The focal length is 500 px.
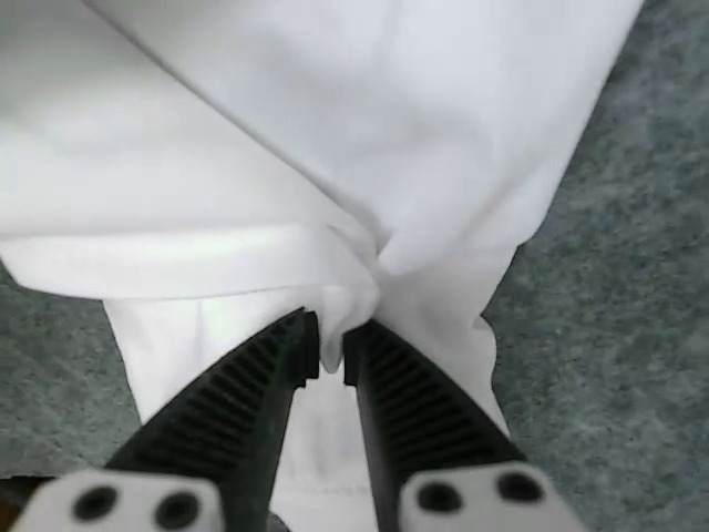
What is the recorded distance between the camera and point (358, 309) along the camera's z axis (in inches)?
5.01

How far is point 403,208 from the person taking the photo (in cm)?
11.5

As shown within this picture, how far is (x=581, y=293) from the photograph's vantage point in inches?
5.19

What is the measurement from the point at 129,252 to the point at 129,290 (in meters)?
0.012

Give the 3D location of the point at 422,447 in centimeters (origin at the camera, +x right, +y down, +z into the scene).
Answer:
(1.3, 3.3, 8.7)

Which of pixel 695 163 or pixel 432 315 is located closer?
pixel 695 163

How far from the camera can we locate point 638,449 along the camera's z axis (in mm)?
167

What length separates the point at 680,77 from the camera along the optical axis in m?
0.097

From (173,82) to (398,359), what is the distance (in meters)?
0.077

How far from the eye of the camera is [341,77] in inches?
3.93

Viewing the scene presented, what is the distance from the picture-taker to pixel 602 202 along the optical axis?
0.115 meters

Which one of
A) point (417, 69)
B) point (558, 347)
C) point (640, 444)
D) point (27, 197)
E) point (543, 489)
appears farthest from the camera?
point (640, 444)

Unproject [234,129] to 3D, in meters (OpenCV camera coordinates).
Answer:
(-0.025, -0.029, 0.112)

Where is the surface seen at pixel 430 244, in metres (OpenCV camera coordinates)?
(0.019, -0.003, 0.118)

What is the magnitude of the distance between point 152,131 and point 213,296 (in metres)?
0.045

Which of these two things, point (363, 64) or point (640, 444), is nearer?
point (363, 64)

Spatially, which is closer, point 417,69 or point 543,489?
point 543,489

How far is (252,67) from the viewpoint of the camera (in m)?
0.103

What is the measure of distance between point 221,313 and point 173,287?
0.56 inches

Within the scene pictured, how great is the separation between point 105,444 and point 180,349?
10.2 cm

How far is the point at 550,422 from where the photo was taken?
16.5 centimetres

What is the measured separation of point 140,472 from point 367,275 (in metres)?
0.066

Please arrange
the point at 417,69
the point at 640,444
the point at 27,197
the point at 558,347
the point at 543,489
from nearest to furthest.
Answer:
the point at 543,489 → the point at 417,69 → the point at 27,197 → the point at 558,347 → the point at 640,444
